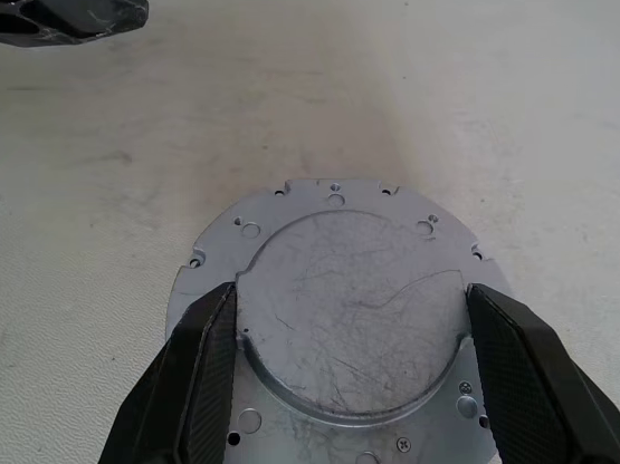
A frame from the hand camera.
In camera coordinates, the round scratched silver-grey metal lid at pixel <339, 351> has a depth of 0.10 m.
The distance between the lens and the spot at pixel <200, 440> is 0.07 m.
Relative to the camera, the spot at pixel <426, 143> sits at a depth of 0.18 m.
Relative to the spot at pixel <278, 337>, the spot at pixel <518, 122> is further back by 0.10 m.
